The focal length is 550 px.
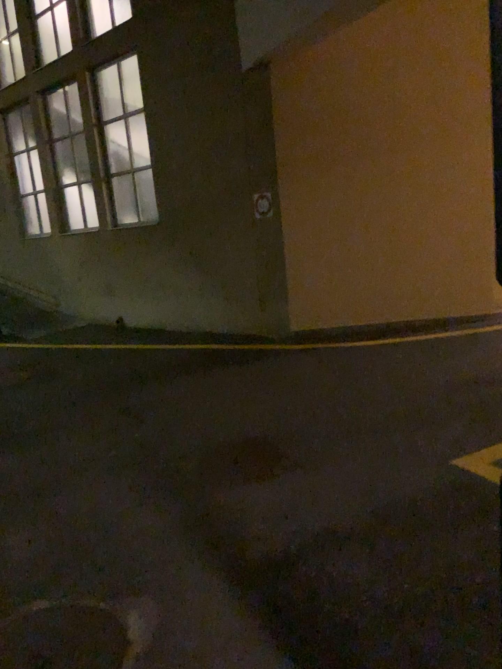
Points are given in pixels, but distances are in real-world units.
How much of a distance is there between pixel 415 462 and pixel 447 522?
0.75 m

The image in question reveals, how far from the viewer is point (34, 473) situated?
13.2 feet

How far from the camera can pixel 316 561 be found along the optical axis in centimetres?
253

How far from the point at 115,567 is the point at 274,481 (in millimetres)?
1137

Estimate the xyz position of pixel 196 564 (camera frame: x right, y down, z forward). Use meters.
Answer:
(-0.25, 1.12, 2.61)

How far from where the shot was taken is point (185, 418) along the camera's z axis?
4.90 metres

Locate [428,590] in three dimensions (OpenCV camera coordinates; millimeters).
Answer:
(728, 1072, 2256)

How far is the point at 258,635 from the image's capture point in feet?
6.89

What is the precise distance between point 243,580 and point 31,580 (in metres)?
1.01

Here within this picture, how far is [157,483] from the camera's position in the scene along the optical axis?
357cm

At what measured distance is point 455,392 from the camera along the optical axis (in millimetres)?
4773

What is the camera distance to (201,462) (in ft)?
12.6

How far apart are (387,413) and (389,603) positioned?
236 cm

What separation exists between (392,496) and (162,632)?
1477 millimetres

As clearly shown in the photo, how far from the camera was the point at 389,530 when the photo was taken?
2734mm

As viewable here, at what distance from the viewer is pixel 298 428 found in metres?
4.35

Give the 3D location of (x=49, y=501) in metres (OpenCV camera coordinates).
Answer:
(-1.25, 1.09, 3.47)
